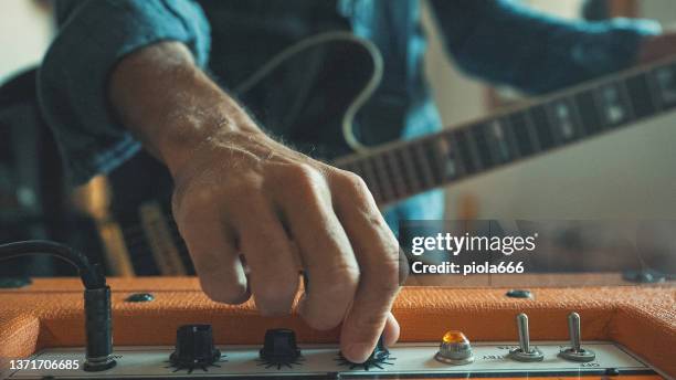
| the toggle switch at (576, 342) distance from lens | 464 millimeters |
| the amplifier knob at (194, 347) real width | 23 millimeters |
